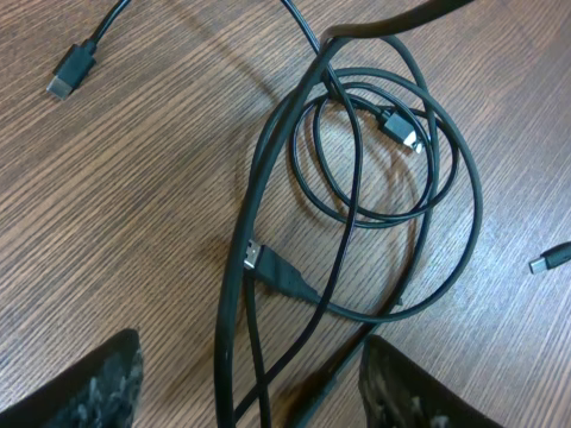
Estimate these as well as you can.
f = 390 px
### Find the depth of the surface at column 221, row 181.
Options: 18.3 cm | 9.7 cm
18.3 cm

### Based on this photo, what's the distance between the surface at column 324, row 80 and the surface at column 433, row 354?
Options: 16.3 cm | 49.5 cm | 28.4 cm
16.3 cm

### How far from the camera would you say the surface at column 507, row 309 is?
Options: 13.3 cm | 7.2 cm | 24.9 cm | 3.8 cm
24.9 cm

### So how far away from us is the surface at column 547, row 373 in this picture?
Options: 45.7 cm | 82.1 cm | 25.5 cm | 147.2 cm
25.5 cm

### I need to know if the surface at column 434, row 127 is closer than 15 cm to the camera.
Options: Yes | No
No

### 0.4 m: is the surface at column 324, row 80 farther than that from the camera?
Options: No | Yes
No

